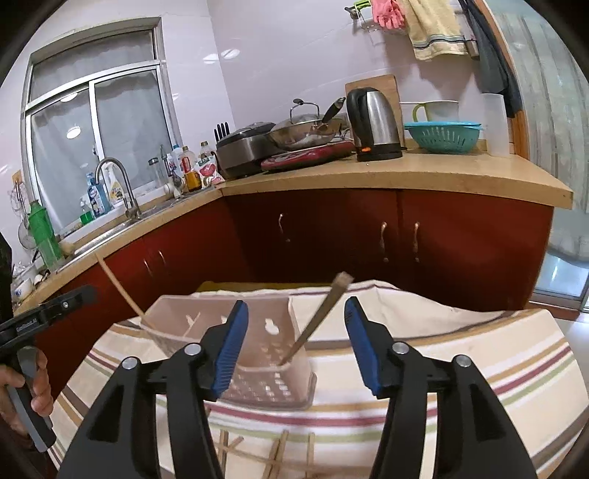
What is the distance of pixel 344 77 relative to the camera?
846 mm

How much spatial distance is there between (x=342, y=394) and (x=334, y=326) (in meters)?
0.13

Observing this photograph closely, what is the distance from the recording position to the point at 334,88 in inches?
35.66

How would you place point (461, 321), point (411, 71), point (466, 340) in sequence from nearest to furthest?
point (466, 340)
point (461, 321)
point (411, 71)

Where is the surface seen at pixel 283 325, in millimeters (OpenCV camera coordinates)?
(-13, 79, 221)

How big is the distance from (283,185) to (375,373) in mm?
630

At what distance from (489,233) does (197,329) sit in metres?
0.54

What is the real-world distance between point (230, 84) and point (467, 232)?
1.72 meters

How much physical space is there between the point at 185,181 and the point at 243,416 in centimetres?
124.4

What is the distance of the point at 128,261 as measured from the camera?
0.64 m

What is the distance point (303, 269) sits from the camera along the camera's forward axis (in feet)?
2.58

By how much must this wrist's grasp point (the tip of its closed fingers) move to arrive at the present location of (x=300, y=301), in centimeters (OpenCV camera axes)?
(0.7, 7.0, 31.5)

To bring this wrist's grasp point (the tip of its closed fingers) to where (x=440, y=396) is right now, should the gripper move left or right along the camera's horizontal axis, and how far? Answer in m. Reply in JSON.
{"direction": "right", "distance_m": 0.054}

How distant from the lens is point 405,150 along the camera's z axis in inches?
30.28

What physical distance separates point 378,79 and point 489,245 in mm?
829

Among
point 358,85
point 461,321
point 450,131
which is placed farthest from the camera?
point 358,85

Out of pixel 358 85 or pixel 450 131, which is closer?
pixel 450 131

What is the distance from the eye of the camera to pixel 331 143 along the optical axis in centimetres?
78.8

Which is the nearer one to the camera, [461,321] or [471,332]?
[471,332]

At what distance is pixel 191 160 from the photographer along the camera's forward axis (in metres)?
1.12

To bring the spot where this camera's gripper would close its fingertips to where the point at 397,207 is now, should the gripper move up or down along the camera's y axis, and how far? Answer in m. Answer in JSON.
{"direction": "up", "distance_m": 0.124}

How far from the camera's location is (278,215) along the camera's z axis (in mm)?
741

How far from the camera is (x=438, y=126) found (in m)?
0.50

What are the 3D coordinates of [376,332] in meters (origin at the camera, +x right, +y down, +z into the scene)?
(0.034, 0.036, 0.087)

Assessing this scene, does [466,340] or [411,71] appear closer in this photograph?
[466,340]

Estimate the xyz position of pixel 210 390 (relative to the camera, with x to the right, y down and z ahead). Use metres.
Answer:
(-0.029, 0.048, 0.062)

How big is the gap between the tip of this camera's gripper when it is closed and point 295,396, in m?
0.15
